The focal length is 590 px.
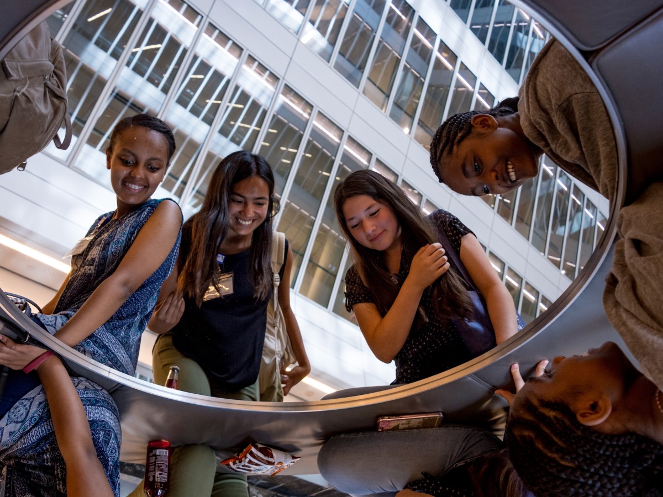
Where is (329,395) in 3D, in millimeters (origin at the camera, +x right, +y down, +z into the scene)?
(-5, 414, 1659)

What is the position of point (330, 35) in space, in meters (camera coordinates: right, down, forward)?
(-0.01, -1.74, 4.82)

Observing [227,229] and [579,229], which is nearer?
[579,229]

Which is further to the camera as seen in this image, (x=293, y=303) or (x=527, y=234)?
(x=293, y=303)

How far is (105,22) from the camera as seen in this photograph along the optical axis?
4.22 m

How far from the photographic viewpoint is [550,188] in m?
1.57

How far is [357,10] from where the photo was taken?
4348 mm

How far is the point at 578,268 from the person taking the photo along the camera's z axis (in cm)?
124

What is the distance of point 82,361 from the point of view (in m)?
1.38

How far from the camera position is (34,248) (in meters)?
2.32

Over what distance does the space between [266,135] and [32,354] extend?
411cm

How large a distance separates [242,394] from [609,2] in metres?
1.49

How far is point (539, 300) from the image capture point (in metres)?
1.52

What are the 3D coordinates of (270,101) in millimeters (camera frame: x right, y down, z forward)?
(-539, -1294, 5207)

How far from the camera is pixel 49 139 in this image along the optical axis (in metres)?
1.30

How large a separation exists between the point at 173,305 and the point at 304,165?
3.18 m

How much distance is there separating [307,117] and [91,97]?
79.7 inches

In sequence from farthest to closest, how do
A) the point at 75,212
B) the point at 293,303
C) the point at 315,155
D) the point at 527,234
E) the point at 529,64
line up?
the point at 315,155 > the point at 75,212 > the point at 293,303 > the point at 527,234 > the point at 529,64

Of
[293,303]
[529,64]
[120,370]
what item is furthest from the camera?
[293,303]

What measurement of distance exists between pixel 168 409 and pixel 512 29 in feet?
4.42

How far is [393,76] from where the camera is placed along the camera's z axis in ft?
13.2

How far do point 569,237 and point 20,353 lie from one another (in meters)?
1.34

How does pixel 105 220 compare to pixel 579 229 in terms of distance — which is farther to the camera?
pixel 105 220
